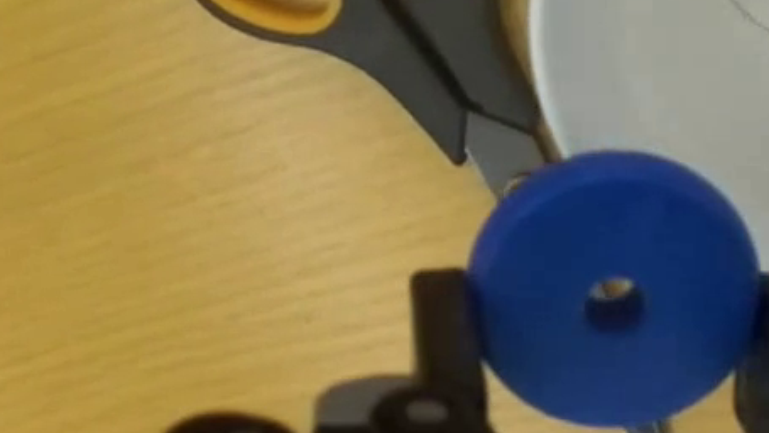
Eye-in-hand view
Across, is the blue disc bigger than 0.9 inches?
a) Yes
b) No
a
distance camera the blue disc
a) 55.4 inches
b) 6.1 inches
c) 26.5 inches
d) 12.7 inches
b
